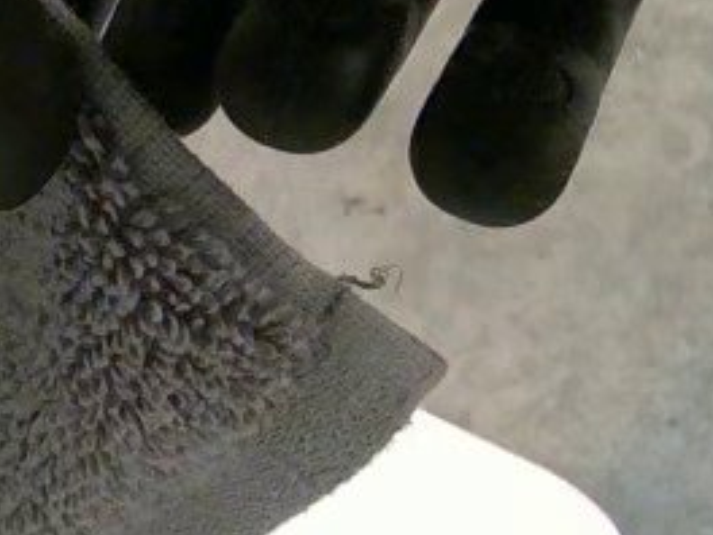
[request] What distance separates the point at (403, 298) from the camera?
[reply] Approx. 73.1 cm
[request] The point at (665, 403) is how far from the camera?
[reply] Approx. 75.5 cm
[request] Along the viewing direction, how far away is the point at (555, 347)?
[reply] Approx. 74.2 cm
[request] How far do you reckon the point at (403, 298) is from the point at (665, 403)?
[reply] Approx. 18.6 cm
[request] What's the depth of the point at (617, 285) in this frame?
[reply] Approx. 73.0 cm
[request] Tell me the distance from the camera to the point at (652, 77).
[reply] Approx. 69.1 cm
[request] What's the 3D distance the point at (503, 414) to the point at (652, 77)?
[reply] Approx. 24.0 cm
